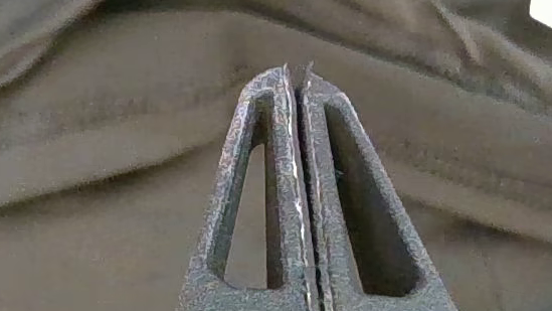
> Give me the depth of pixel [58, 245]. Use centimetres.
19.5 cm
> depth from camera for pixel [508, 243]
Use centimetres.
21.0 cm
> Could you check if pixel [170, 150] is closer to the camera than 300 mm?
Yes
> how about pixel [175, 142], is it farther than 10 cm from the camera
Yes
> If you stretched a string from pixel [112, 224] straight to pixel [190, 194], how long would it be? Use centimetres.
2.5 cm
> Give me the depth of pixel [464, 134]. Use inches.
7.7 in
